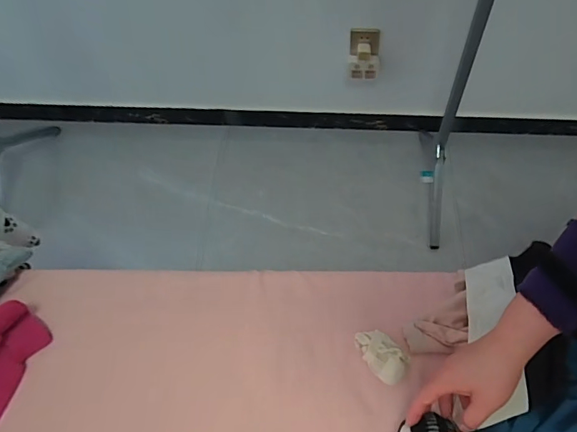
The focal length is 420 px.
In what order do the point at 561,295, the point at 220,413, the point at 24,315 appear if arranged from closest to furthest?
the point at 561,295
the point at 220,413
the point at 24,315

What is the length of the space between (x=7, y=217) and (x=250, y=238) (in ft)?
2.291

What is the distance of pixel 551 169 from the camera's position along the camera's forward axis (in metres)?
1.369

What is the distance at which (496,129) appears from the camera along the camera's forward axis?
4.749 ft

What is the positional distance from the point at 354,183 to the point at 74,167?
0.958m

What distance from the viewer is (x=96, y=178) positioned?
1.560 metres

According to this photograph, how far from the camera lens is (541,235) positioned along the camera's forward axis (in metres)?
1.250

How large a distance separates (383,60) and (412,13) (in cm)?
19.7

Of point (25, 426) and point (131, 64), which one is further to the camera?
point (131, 64)

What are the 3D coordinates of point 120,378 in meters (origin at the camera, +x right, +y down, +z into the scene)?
(-0.220, 0.220, 0.606)

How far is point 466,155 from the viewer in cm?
142.3

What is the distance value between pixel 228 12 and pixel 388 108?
0.637m

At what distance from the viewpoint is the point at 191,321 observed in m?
0.638

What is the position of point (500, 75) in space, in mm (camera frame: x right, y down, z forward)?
(664, -440, 1232)

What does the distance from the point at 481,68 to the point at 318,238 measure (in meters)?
0.727

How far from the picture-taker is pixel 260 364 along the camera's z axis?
582 millimetres

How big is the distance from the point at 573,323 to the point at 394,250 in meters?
0.939

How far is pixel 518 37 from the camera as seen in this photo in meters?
1.112

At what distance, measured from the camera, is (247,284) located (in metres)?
0.658

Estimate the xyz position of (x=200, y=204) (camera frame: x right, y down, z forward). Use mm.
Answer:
(-277, -35, 1441)

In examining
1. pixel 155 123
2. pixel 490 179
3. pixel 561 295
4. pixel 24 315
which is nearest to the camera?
pixel 561 295

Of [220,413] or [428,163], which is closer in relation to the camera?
[220,413]

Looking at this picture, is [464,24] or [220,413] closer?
[220,413]
